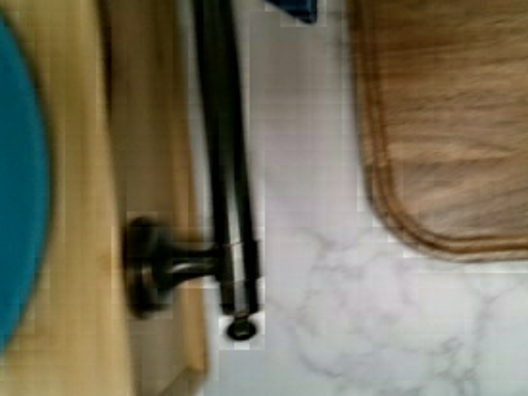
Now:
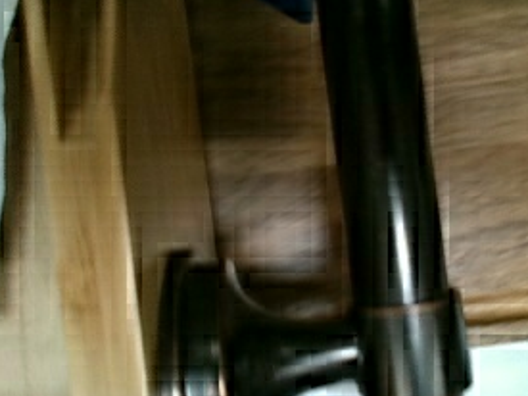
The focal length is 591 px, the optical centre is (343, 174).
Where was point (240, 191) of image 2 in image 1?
[423, 173]
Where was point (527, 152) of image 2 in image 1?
out of view
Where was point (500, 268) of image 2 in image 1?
out of view
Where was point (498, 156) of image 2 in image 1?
out of view
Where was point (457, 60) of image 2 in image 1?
out of view
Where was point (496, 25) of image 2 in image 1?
out of view
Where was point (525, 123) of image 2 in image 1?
out of view
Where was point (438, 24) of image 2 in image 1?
out of view
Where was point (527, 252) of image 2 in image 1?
out of view
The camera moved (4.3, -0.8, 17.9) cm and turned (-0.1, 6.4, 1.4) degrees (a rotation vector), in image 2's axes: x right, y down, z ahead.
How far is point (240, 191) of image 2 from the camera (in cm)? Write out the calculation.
In image 1: (423, 173)
Lens distortion: small
With the camera's turn undone = (423, 173) rotated by (0.1, -6.4, -1.4) degrees = (356, 171)
Parallax in x = 356 − 240 = 116 px
Pixels from centre = 356 − 343 = 13 px
Depth = (focal length × move right − pixels from centre × move ahead) ÷ parallax = (591 × 4.3 − 13 × 17.9) ÷ 116 = (2541.3 − 232.7) ÷ 116 = 2308.6 ÷ 116 = 19.9 cm
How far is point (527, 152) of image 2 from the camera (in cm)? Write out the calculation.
In image 1: out of view, so can't triangulate
Depth ≈ 20.2 cm
